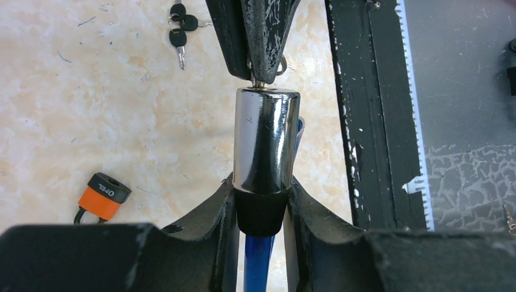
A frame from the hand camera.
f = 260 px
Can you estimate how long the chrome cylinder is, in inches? 1.6
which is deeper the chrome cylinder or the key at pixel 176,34 key
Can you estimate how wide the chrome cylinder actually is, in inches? 0.9
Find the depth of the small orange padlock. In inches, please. 12.1
